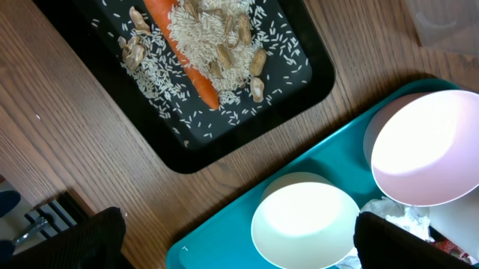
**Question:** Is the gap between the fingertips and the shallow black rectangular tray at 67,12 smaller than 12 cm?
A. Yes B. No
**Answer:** B. No

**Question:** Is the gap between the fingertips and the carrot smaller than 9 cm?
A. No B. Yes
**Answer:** A. No

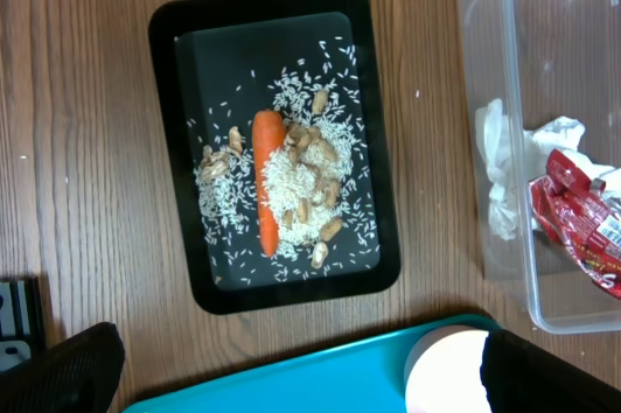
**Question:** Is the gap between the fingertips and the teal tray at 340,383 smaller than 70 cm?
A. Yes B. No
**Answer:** A. Yes

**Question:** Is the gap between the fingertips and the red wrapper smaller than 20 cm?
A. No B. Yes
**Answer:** A. No

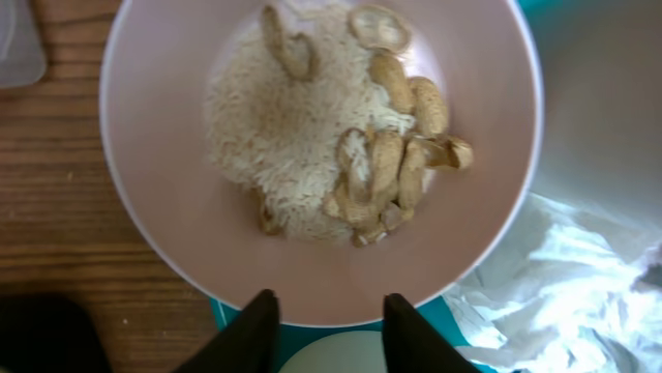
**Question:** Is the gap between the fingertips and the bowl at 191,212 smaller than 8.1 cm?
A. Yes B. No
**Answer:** A. Yes

